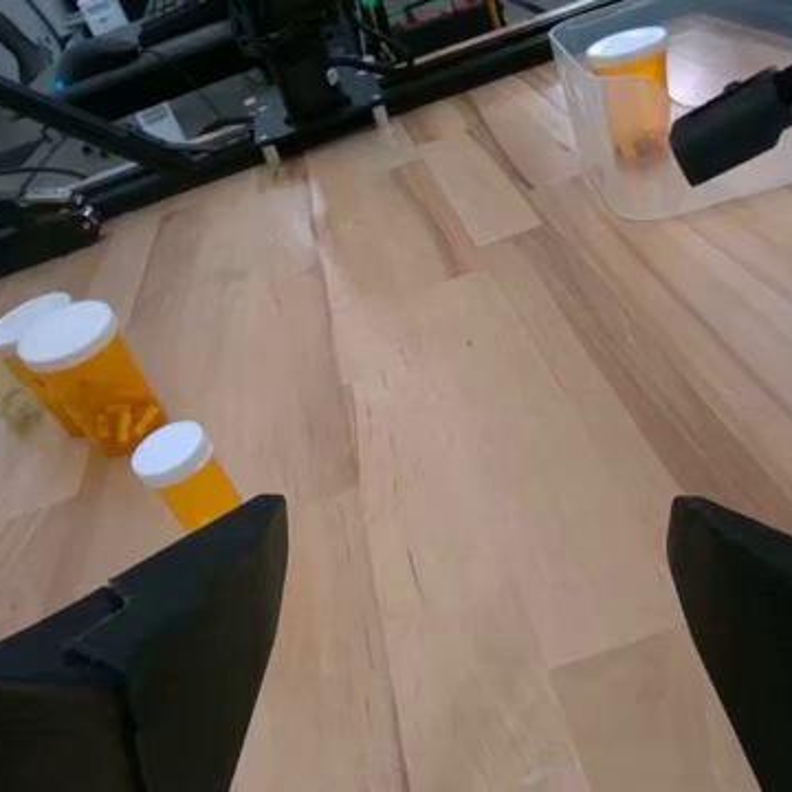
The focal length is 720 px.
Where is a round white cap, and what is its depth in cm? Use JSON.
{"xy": [172, 452], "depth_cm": 24.0}
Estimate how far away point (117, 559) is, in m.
0.298
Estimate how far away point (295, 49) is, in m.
0.628
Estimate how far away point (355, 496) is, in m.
0.288
